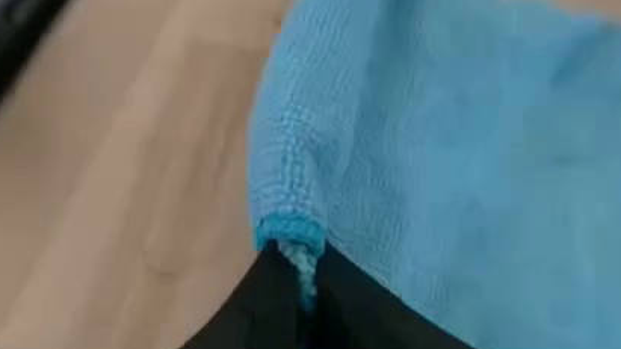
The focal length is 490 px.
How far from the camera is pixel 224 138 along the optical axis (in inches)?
6.76

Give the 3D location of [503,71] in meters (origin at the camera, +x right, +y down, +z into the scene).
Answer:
(0.066, -0.036, 0.178)

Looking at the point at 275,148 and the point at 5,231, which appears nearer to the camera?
the point at 275,148

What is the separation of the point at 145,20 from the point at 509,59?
0.142 meters

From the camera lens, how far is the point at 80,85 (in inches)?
7.20

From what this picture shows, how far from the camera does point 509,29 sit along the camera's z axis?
0.603 feet

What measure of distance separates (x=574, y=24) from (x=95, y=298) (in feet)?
0.624

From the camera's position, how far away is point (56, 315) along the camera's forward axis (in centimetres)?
14.0

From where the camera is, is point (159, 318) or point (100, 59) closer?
point (159, 318)

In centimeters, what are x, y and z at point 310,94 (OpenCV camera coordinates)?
(0.0, -2.0, 12.1)

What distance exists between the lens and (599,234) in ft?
0.509

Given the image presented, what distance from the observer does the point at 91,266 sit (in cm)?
14.8

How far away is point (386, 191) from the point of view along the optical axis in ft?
0.503

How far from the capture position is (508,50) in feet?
0.594

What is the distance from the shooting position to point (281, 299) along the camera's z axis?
2.90 inches

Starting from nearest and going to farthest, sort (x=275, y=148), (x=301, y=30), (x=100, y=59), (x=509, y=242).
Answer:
(x=275, y=148) → (x=301, y=30) → (x=509, y=242) → (x=100, y=59)

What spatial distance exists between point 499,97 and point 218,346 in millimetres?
145

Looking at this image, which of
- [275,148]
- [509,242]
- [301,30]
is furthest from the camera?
[509,242]

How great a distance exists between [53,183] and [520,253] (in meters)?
0.153

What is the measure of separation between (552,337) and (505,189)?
1.78 inches

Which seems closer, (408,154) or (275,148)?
(275,148)

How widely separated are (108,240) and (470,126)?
125mm

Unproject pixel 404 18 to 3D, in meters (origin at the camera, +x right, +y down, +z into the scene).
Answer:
(0.033, -0.055, 0.179)
